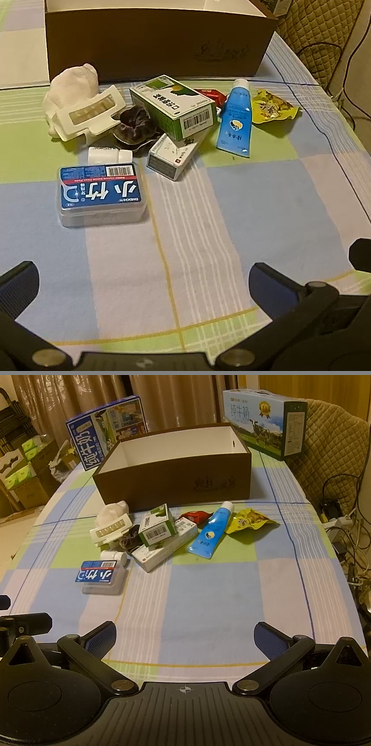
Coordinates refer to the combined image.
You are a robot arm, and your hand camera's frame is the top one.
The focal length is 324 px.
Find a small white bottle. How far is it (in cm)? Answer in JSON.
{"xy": [109, 154], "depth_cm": 34.0}
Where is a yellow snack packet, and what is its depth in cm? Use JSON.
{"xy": [273, 108], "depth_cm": 44.0}
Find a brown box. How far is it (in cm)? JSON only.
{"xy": [156, 43], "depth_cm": 41.3}
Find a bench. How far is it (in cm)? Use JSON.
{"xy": [109, 259], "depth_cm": 30.0}
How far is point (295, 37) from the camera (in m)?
0.869
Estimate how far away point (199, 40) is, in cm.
42.4
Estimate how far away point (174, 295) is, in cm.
28.6
